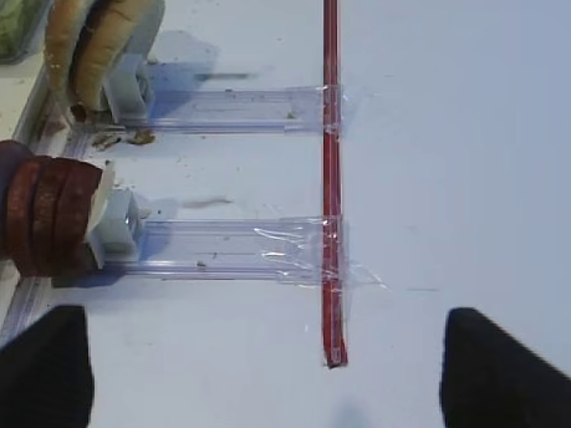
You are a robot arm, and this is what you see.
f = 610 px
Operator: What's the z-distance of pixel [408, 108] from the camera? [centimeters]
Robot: Roughly 37.0 centimeters from the viewpoint.
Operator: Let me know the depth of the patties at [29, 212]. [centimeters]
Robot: It's roughly 26.8 centimeters from the lens.
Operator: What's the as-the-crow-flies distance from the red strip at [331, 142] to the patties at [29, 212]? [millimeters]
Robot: Around 171 millimeters, point to point.
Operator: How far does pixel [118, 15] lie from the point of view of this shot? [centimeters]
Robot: Depth: 31.6 centimeters.
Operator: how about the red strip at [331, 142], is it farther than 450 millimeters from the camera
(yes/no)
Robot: No
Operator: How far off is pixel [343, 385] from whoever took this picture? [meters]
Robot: I'd say 0.274 meters.
